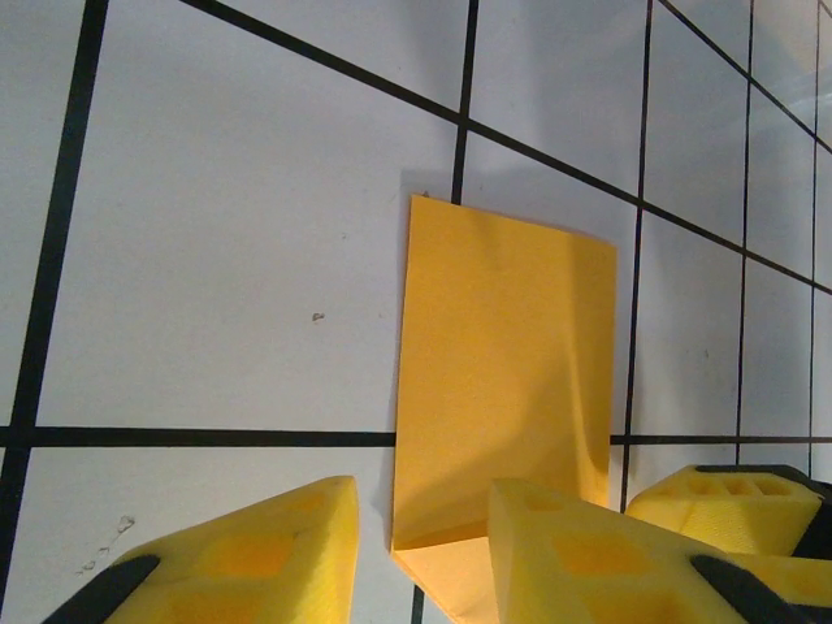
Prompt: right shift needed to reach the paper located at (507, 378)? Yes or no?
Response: yes

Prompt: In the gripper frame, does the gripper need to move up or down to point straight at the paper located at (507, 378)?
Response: In gripper coordinates, the vertical direction toward the paper located at (507, 378) is down.

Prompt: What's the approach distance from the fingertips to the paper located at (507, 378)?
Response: The paper located at (507, 378) lies ahead of the gripper tips, along the gripper axis, by 3.0 inches.

